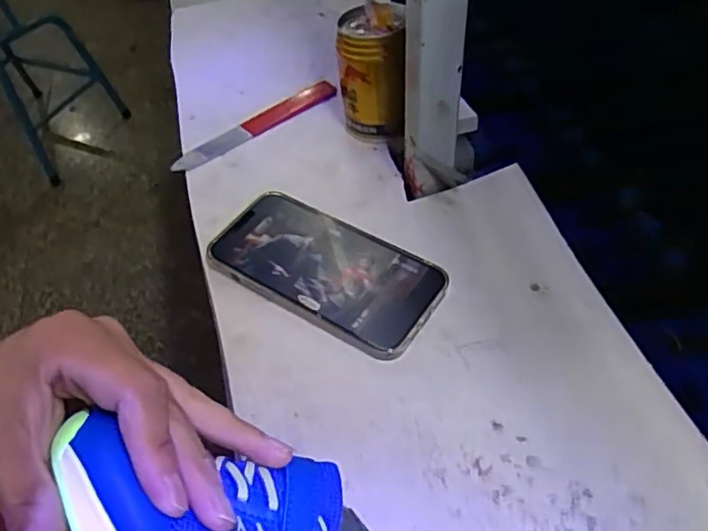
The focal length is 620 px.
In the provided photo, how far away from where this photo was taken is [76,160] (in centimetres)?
174.9

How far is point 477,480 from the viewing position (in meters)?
0.342

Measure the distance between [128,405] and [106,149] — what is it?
1.652 meters

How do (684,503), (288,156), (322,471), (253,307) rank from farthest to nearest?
(288,156) > (253,307) > (684,503) > (322,471)

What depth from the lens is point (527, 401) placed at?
372mm

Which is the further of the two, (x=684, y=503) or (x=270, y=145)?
(x=270, y=145)

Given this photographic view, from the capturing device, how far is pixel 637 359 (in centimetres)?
38.9

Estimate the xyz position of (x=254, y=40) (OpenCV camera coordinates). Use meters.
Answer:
(-0.111, -0.249, 0.693)

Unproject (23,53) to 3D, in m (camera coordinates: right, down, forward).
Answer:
(-0.996, -0.638, 1.852)

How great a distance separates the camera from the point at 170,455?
0.772 ft

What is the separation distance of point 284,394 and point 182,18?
521 mm

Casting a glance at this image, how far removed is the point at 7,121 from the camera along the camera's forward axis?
5.579ft

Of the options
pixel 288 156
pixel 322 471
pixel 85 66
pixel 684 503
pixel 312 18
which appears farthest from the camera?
pixel 85 66

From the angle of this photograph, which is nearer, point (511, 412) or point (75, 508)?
point (75, 508)

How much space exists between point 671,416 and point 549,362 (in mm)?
71

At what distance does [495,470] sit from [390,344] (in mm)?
96

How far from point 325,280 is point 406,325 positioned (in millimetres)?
66

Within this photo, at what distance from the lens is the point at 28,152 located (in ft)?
5.848

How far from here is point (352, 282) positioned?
0.425 metres

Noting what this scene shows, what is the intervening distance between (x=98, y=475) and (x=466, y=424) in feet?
0.686

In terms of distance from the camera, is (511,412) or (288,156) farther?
(288,156)

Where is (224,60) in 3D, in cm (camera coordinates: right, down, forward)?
(-13.7, -21.7, 66.1)

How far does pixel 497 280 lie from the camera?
0.428m
